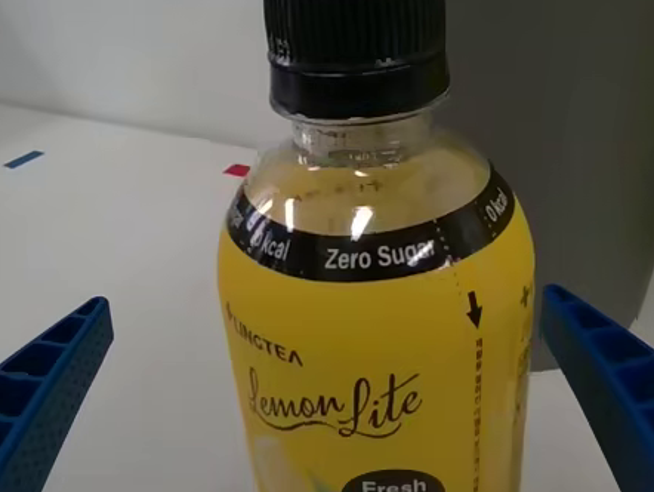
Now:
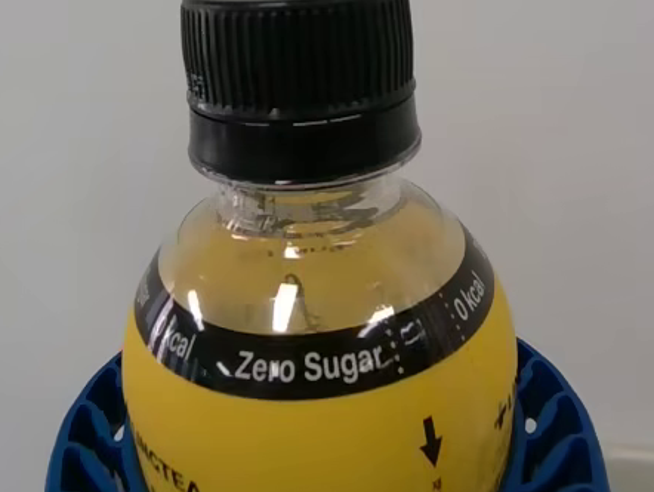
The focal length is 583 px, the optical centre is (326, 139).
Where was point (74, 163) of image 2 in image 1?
out of view
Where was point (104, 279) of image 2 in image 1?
out of view
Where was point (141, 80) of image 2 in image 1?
out of view
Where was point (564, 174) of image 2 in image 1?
out of view
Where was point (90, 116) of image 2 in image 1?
out of view
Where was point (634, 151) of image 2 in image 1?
out of view
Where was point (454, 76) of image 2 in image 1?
out of view
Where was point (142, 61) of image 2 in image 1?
out of view
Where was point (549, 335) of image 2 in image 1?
out of view
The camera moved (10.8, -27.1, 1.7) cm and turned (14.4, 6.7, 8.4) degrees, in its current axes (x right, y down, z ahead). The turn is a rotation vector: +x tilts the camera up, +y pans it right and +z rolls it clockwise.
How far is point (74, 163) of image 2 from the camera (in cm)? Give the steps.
Same point in image 1: out of view, so can't triangulate
Estimated depth ~ 34.5 cm
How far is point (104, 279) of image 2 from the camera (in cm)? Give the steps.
Same point in image 1: out of view, so can't triangulate
Estimated depth ~ 36.3 cm
